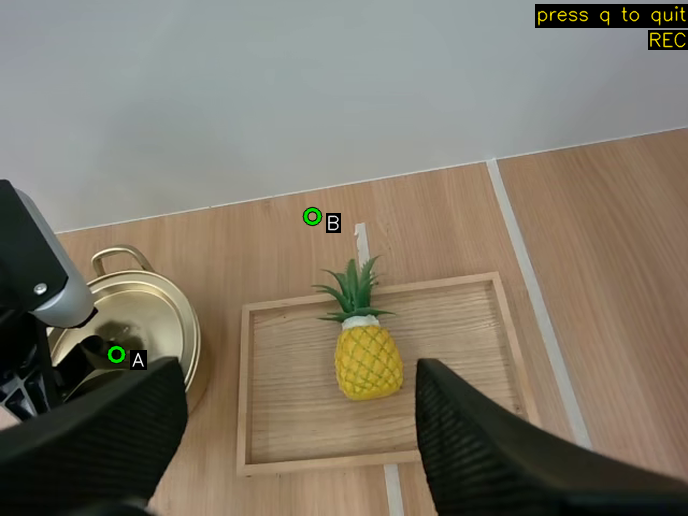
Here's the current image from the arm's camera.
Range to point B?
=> 494 mm
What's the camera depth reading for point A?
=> 363 mm
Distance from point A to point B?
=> 248 mm
